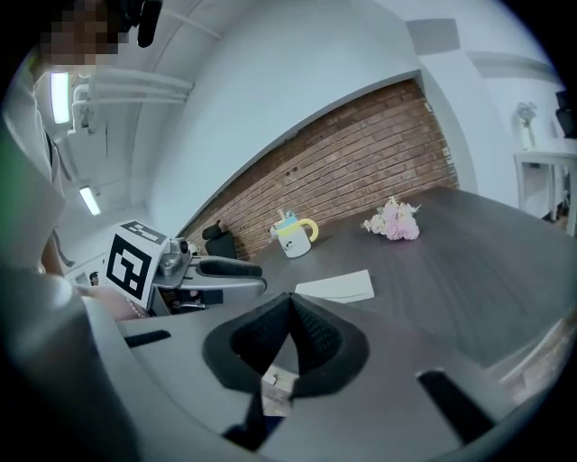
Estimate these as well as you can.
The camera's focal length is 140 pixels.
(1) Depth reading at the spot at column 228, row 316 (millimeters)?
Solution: Depth: 61 mm.
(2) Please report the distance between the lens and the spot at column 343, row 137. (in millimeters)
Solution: Roughly 767 mm.
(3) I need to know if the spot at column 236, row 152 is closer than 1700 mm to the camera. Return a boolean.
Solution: True
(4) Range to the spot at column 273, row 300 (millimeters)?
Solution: The depth is 92 mm.
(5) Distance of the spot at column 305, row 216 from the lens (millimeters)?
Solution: Somewhere near 1081 mm.
